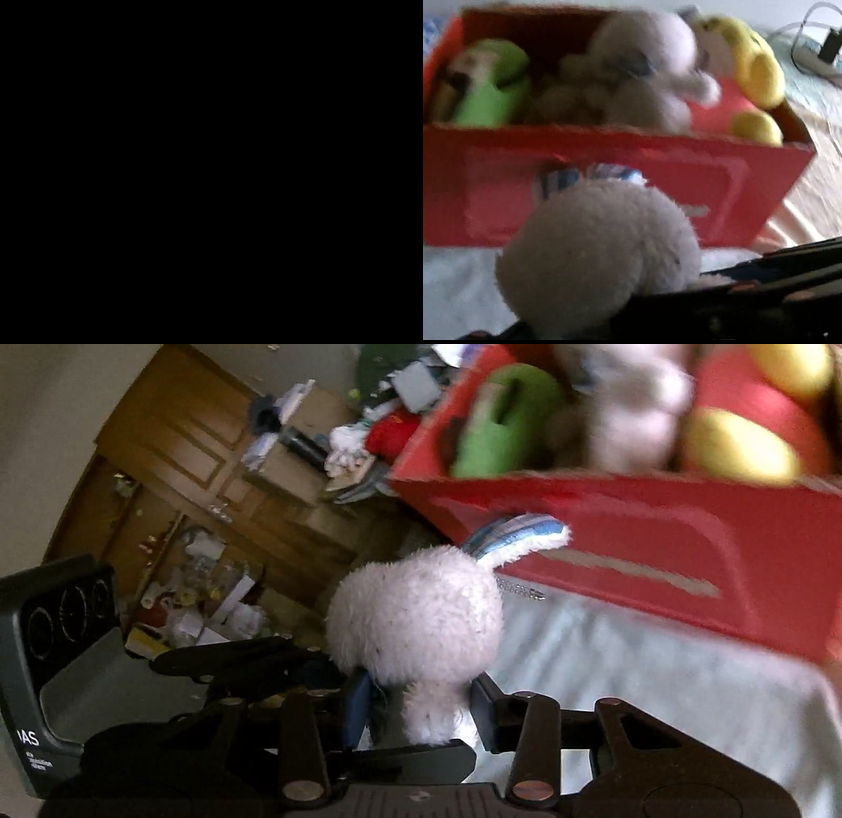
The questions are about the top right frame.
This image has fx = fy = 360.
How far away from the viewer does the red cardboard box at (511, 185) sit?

230mm

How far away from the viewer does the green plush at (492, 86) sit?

249mm

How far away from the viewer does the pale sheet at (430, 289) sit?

239mm

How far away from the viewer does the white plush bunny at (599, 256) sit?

104mm

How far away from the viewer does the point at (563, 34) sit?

344mm

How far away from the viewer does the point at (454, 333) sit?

219mm

